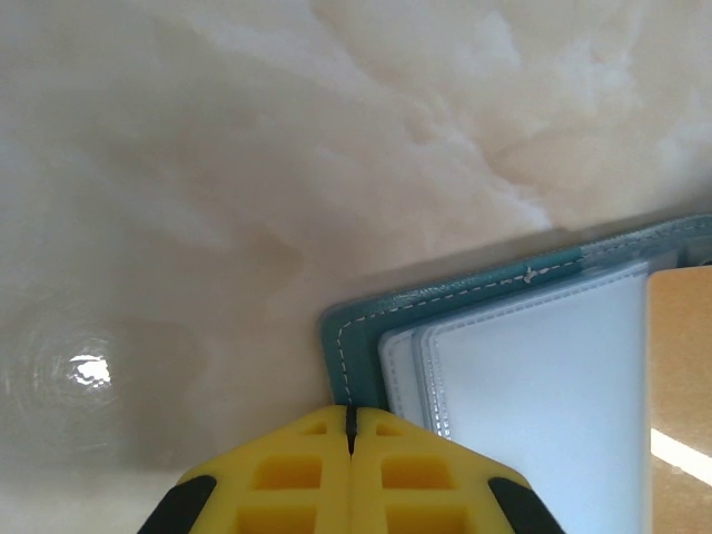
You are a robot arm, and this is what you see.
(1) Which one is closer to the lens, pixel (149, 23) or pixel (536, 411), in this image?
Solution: pixel (149, 23)
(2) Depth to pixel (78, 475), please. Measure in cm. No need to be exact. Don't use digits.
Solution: eight centimetres
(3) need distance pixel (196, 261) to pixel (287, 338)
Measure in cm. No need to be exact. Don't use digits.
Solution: two centimetres
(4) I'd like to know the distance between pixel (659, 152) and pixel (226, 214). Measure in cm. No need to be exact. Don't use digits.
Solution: nine centimetres
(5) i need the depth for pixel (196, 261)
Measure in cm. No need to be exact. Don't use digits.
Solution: eight centimetres
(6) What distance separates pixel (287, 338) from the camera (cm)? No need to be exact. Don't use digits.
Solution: nine centimetres
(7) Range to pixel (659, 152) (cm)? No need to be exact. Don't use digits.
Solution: ten centimetres
